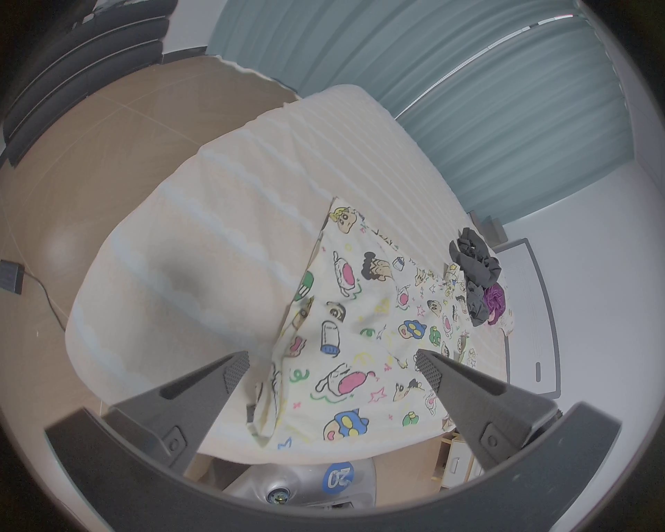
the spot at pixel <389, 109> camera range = 104 centimeters.
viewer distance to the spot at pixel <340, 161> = 33 centimeters.
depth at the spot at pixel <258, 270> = 17 centimeters.
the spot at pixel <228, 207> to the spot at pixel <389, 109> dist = 150 centimeters.
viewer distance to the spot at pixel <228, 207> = 17 centimeters.
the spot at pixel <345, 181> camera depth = 32 centimeters.
